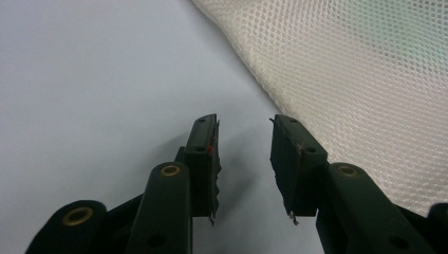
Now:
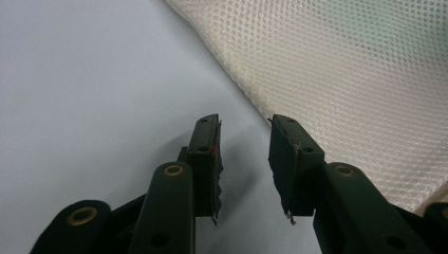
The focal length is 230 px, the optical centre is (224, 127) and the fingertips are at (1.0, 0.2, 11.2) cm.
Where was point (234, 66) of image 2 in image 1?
[259, 68]
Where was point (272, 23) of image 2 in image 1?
[297, 29]
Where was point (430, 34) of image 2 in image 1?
out of view
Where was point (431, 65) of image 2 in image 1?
out of view
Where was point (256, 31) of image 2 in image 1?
[281, 36]
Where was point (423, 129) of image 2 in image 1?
[446, 139]
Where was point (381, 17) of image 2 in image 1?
[407, 26]
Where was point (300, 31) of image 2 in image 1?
[324, 37]
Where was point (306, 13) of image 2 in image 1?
[331, 20]
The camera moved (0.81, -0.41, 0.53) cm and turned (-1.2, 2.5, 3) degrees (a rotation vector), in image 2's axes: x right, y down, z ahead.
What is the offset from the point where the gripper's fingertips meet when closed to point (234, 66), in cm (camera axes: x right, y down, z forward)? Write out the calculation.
Same point in image 1: (259, 68)
Lens distortion: small
Corrected for the turn = (259, 68) rotated by (1.2, -2.5, -3) degrees = (246, 62)
Shift in x = 246 - 234 = 12 px
Pixels from centre = 246 - 224 = 22 px
Depth = (focal length · move right - pixels from centre · move ahead) / shift = (230 · 0.81 - 22 · 0.53) / 12 = (186.3 - 11.66) / 12 = 174.64 / 12 = 14.6 cm
Right of the camera = (x - centre x) · depth / focal length = (234 - 224) · 14.6 / 230 = 0.6 cm
Down from the camera = (y - centre y) · depth / focal length = (66 - 127) · 14.6 / 230 = -3.9 cm
From the fingertips = (right, down, depth) - fingertips = (0.6, -3.9, 14.6) - (1.0, 0.2, 11.2) = (-0.4, -4.1, 3.4) cm
Would closing now pinch that exact spot? no
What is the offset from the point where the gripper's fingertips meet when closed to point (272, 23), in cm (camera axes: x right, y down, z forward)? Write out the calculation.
Same point in image 1: (297, 29)
Lens distortion: small
Corrected for the turn = (297, 29) rotated by (1.2, -2.5, -3) degrees = (281, 21)
Shift in x = 281 - 272 = 9 px, too small to triangulate
Depth by eye ≈ 15.6 cm
Right of the camera = (x - centre x) · depth / focal length = (272 - 224) · 15.6 / 230 = 3.3 cm
Down from the camera = (y - centre y) · depth / focal length = (23 - 127) · 15.6 / 230 = -7.1 cm
From the fingertips = (right, down, depth) - fingertips = (3.3, -7.1, 15.6) - (1.0, 0.2, 11.2) = (2.3, -7.3, 4.4) cm
Would closing now pinch that exact spot? no
